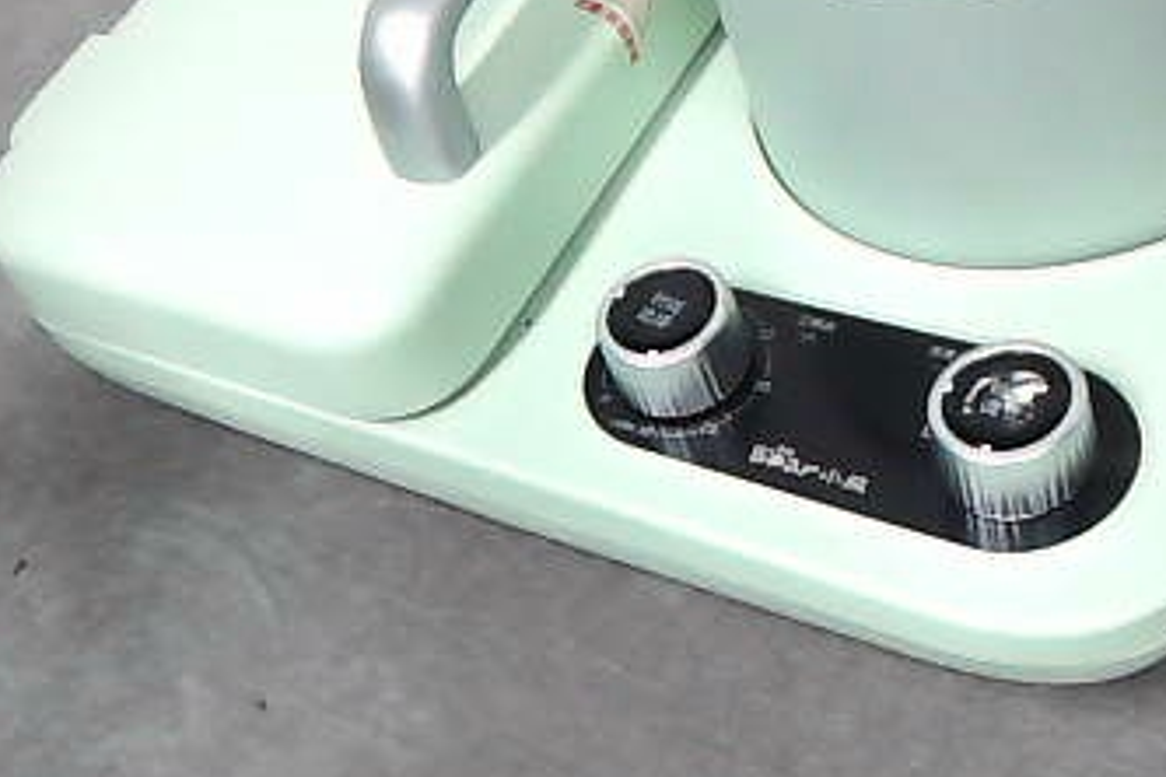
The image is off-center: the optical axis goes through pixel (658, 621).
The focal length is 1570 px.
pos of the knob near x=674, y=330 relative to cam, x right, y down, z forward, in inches (0.1, -2.6, 14.3)
